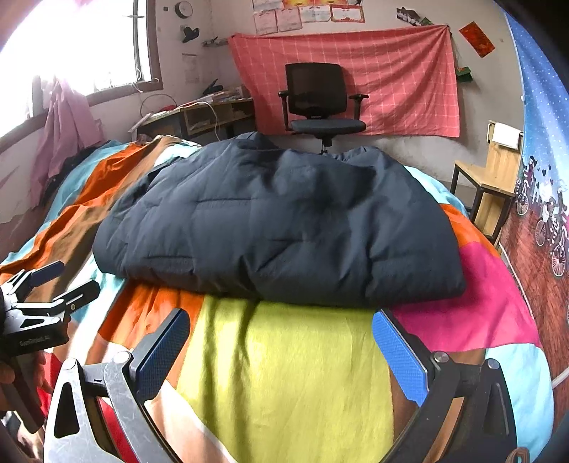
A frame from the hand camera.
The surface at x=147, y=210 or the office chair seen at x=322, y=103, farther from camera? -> office chair seen at x=322, y=103
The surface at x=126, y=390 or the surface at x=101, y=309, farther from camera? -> surface at x=101, y=309
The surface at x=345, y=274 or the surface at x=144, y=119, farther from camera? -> surface at x=144, y=119
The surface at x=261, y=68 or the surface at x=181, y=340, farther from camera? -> surface at x=261, y=68
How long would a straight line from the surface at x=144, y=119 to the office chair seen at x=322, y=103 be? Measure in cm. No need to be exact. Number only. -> 123
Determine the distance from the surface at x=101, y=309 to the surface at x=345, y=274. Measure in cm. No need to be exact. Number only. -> 35
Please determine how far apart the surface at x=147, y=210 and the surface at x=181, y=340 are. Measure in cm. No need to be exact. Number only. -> 23
